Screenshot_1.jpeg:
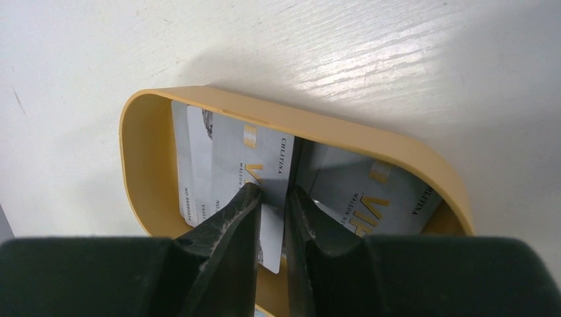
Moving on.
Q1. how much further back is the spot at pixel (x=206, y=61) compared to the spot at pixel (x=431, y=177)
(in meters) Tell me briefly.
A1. by 0.087 m

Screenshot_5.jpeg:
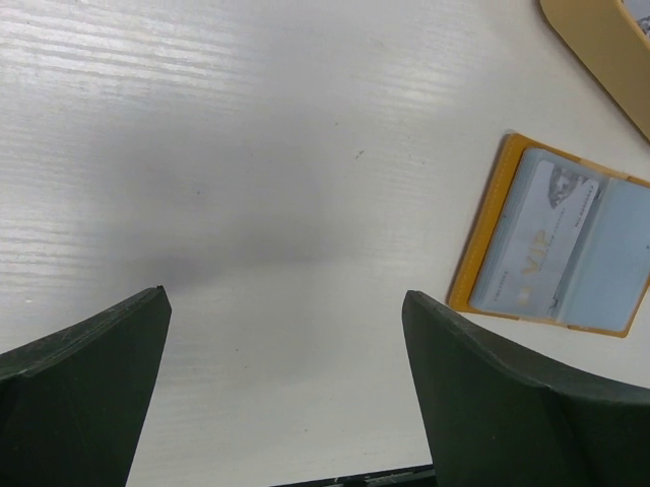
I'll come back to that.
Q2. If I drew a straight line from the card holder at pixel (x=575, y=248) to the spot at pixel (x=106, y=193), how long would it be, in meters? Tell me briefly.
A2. approx 0.262 m

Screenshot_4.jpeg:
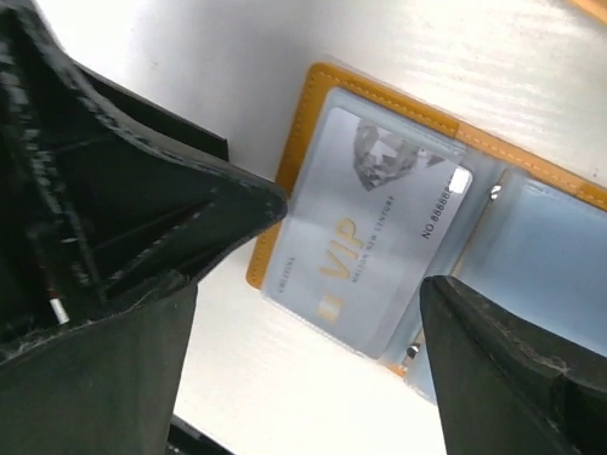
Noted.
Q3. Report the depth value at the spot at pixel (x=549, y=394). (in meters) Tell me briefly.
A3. Somewhere near 0.069 m.

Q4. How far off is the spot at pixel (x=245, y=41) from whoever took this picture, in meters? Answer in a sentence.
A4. It's roughly 0.205 m from the lens.

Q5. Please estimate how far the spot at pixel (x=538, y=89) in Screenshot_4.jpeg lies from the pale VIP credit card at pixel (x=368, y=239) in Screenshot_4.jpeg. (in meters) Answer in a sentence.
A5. The distance is about 0.074 m.

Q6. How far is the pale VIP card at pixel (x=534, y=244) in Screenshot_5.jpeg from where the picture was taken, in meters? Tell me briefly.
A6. Maybe 0.260 m.

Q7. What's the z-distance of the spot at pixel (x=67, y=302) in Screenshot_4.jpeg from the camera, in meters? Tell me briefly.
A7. Maybe 0.139 m.

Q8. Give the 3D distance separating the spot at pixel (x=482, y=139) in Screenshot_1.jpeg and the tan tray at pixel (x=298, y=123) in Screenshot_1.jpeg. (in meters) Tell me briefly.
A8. Roughly 0.075 m in a straight line.

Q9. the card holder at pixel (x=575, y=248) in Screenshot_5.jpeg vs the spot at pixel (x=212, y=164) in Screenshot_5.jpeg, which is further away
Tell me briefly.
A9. The card holder at pixel (x=575, y=248) in Screenshot_5.jpeg, by depth.

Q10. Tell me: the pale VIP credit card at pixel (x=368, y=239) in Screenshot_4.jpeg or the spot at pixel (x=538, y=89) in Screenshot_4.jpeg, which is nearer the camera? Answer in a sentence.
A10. The spot at pixel (x=538, y=89) in Screenshot_4.jpeg is in front.

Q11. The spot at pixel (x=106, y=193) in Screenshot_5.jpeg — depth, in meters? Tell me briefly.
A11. Depth: 0.181 m.

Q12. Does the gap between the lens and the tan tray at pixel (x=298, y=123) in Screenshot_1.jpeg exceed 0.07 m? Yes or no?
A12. Yes.

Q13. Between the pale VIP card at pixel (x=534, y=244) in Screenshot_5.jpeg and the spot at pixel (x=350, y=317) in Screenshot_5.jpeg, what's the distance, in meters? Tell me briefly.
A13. About 0.115 m apart.

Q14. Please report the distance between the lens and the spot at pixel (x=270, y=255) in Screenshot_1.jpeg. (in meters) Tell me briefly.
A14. 0.158 m.

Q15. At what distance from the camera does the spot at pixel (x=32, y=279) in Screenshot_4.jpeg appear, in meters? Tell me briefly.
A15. 0.137 m from the camera.

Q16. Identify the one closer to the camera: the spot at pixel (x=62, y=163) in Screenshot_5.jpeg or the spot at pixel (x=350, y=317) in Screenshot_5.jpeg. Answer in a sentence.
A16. The spot at pixel (x=62, y=163) in Screenshot_5.jpeg is the nearer one.

